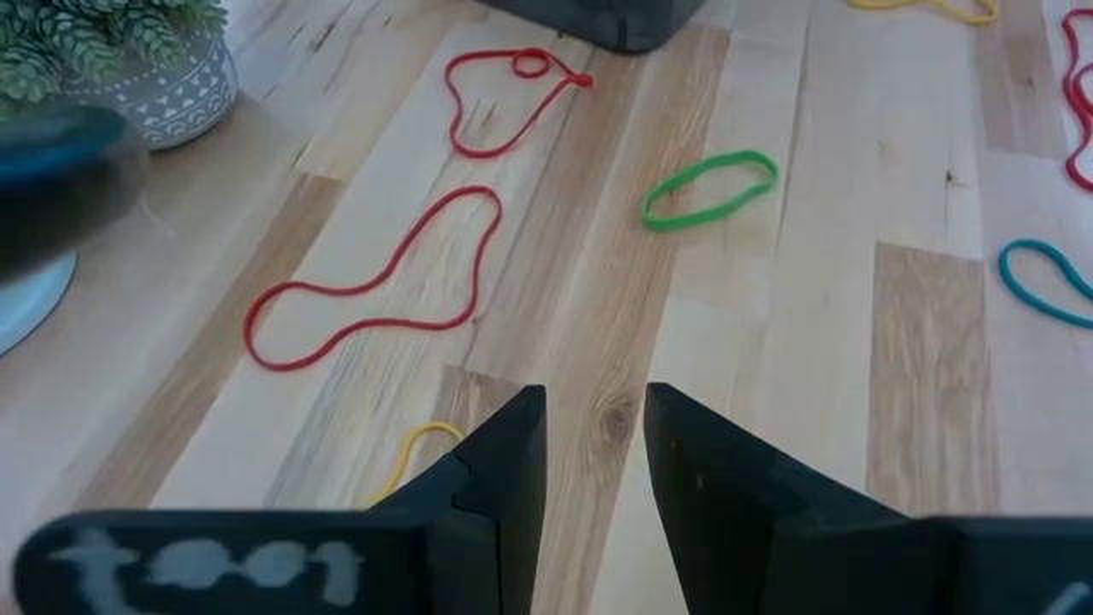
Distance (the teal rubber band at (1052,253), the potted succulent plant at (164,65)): 0.426 m
